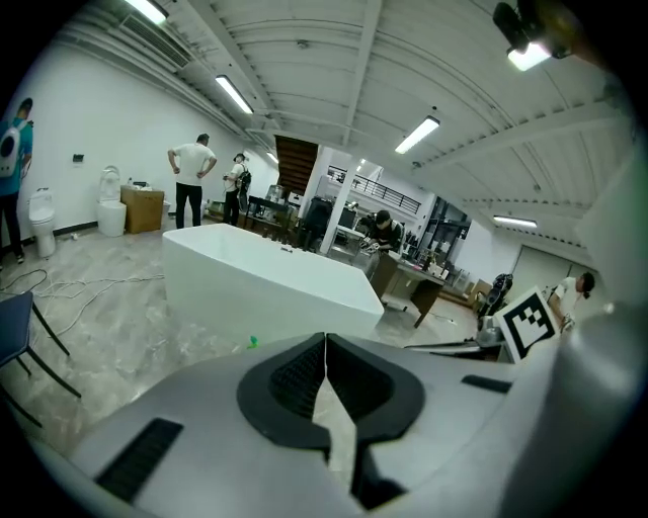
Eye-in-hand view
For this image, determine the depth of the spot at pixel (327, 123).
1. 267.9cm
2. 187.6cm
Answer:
1. 267.9cm
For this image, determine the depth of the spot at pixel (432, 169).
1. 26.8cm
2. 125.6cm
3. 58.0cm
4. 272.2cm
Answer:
4. 272.2cm
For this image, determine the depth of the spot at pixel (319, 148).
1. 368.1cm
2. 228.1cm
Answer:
1. 368.1cm
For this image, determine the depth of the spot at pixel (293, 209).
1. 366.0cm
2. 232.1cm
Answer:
1. 366.0cm
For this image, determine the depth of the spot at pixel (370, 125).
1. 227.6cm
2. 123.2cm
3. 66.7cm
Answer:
1. 227.6cm
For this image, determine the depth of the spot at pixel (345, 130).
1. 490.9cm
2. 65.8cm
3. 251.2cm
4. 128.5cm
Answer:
3. 251.2cm
